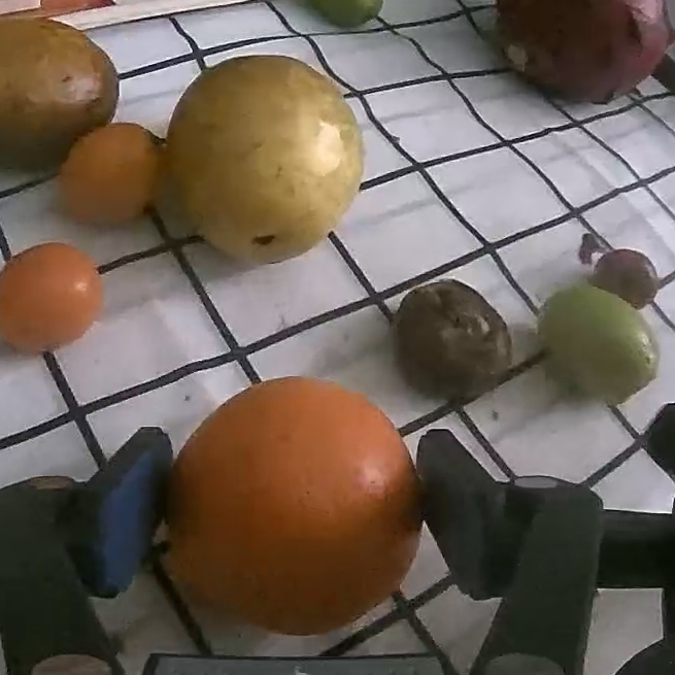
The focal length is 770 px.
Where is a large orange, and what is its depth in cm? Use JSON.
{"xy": [294, 503], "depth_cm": 12.2}
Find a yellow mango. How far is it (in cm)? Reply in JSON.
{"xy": [266, 158], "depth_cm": 19.0}
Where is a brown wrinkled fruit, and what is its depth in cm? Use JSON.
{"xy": [451, 350], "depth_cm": 19.7}
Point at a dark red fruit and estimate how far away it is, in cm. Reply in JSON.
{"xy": [585, 13], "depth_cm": 27.6}
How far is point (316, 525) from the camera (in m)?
0.121
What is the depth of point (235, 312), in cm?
21.0
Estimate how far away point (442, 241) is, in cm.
24.4
